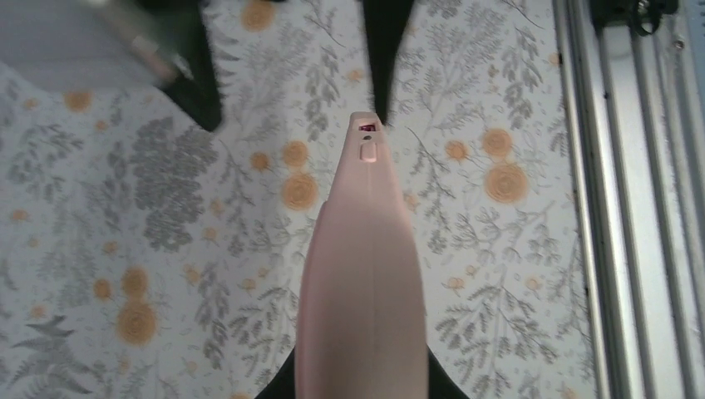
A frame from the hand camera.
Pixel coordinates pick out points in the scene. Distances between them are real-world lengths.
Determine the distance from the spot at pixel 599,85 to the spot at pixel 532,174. 10.9 cm
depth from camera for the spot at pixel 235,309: 36.1 cm
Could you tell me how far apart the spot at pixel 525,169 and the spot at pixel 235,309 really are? 31.6 cm
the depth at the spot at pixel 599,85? 34.4 cm
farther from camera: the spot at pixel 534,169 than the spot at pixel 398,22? Yes
